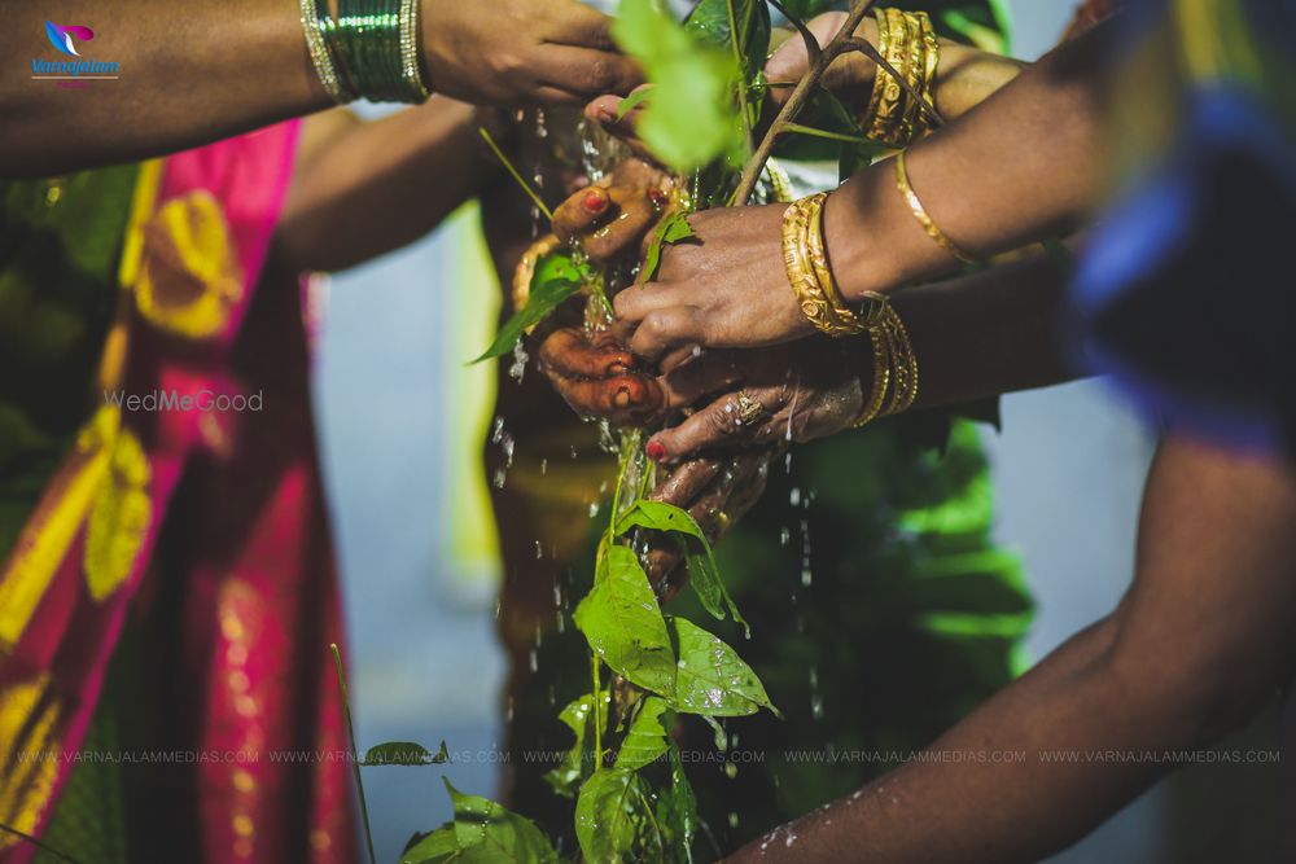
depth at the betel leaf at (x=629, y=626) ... 848 millimeters.
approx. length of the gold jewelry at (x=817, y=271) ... 66 millimeters.
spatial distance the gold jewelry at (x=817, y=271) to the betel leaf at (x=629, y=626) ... 184 millimeters.
